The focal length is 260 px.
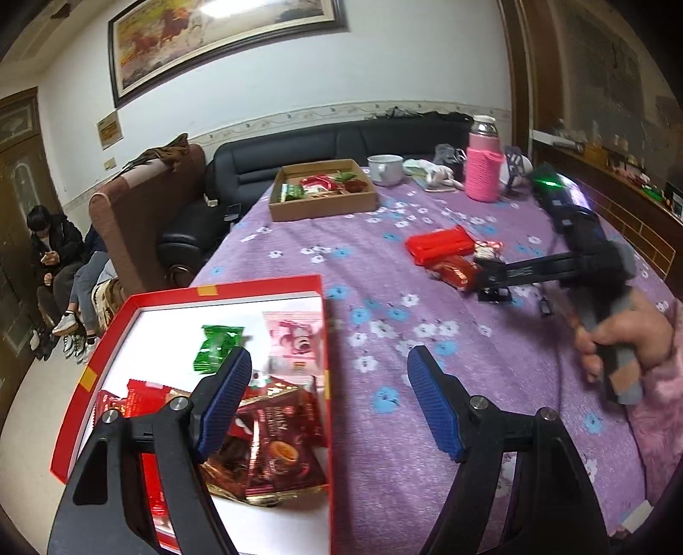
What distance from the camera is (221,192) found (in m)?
1.461

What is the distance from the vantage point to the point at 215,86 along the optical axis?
4.358 feet

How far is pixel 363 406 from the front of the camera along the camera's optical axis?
0.605 feet

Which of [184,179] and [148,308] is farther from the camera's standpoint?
[184,179]

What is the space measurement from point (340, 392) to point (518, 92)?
76.07 inches

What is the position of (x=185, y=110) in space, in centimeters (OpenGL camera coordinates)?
(-104.8, 124.0, -141.0)

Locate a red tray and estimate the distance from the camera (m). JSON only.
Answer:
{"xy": [256, 284], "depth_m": 0.281}

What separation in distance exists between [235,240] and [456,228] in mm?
358

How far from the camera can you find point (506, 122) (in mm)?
1379

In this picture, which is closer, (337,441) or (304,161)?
(337,441)

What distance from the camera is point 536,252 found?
1.025 ft

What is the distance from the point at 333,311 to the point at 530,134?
5.294 ft

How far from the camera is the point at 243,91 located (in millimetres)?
1374

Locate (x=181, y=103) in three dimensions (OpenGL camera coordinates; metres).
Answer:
(-1.073, 1.293, -1.370)

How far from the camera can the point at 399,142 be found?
1.377m

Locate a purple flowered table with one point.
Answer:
[423,429]

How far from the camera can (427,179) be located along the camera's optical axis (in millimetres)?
537

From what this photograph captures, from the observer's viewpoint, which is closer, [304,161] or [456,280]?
[456,280]

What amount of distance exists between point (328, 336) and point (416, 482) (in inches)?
6.15
